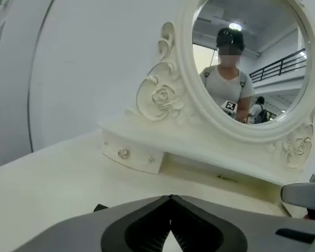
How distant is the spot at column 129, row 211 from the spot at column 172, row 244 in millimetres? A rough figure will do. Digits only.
131
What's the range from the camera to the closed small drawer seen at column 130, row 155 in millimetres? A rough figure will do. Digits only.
272
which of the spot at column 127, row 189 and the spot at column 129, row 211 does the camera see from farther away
spot at column 127, row 189
